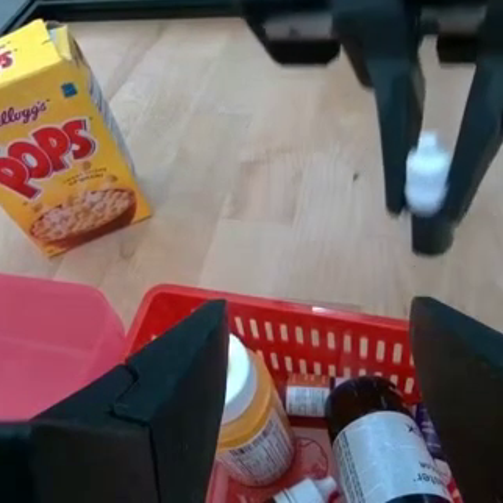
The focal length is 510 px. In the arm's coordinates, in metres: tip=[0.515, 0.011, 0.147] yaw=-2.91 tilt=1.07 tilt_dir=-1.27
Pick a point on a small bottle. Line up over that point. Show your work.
Small bottle: pixel (388, 472)
Spot straight below the gripper: (334, 461)
Error right in the image ~ 0.018 m
Error up in the image ~ -0.008 m
Image right, in the arm's axes = (cos(yaw), sin(yaw)) = (cos(-2.91), sin(-2.91)) = (-0.973, -0.230)
Image up, in the arm's axes = (-sin(yaw), cos(yaw)) = (0.230, -0.973)
Move = error right * image right + error up * image up = 0.018 * (-0.973, -0.230) + (-0.008) * (0.230, -0.973) = (-0.019, 0.004) m
New position = tip + move = (0.515, 0.011) + (-0.019, 0.004) = (0.496, 0.015) m
Length of the move = sqrt((-0.019)**2 + 0.004**2) = 0.019 m
Lined up already (within 0.02 m)? 0.019 < 0.02, so yes
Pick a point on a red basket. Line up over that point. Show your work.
Red basket: pixel (313, 339)
Spot straight below the gripper: (334, 461)
Error right in the image ~ -0.005 m
Error up in the image ~ 0.048 m
Image right, in the arm's axes = (cos(yaw), sin(yaw)) = (cos(-2.91), sin(-2.91)) = (-0.973, -0.230)
Image up, in the arm's axes = (-sin(yaw), cos(yaw)) = (0.230, -0.973)
Move = error right * image right + error up * image up = -0.005 * (-0.973, -0.230) + 0.048 * (0.230, -0.973) = (0.016, -0.046) m
New position = tip + move = (0.515, 0.011) + (0.016, -0.046) = (0.531, -0.035) m
Length of the move = sqrt(0.016**2 + (-0.046)**2) = 0.049 m
Lined up already (within 0.02 m)? 0.049 >= 0.02, so no
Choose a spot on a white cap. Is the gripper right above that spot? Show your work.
White cap: pixel (427, 167)
Spot straight below the gripper: (334, 461)
Error right in the image ~ 0.040 m
Error up in the image ~ 0.071 m
Image right, in the arm's axes = (cos(yaw), sin(yaw)) = (cos(-2.91), sin(-2.91)) = (-0.973, -0.230)
Image up, in the arm's axes = (-sin(yaw), cos(yaw)) = (0.230, -0.973)
Move = error right * image right + error up * image up = 0.040 * (-0.973, -0.230) + 0.071 * (0.230, -0.973) = (-0.023, -0.078) m
New position = tip + move = (0.515, 0.011) + (-0.023, -0.078) = (0.492, -0.067) m
Length of the move = sqrt((-0.023)**2 + (-0.078)**2) = 0.081 m
Lined up (within 0.02 m)? 0.081 >= 0.02, so no
